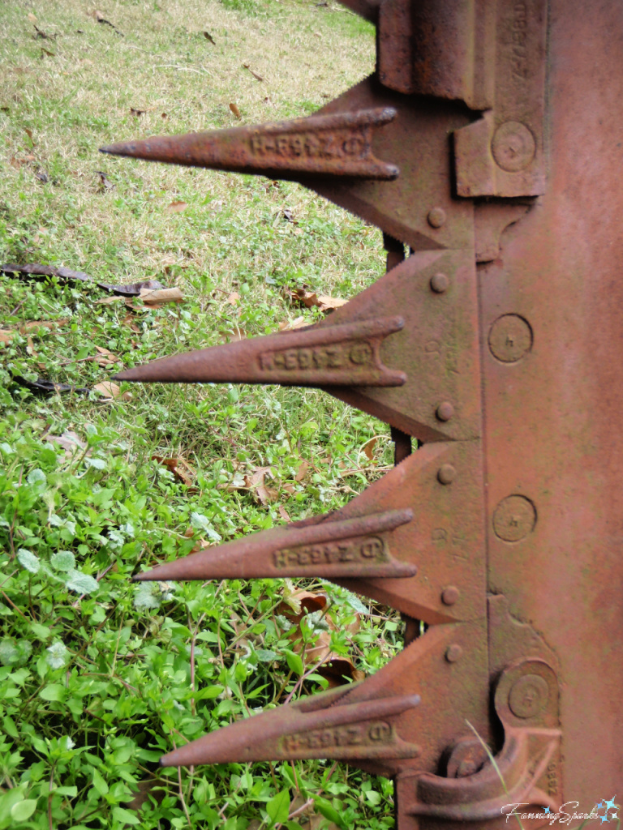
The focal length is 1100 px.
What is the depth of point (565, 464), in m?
0.482
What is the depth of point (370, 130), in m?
0.433
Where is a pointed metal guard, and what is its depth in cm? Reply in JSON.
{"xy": [376, 541], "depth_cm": 46.3}
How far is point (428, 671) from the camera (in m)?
0.480
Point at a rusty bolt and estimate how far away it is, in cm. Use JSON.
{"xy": [513, 146], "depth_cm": 45.0}
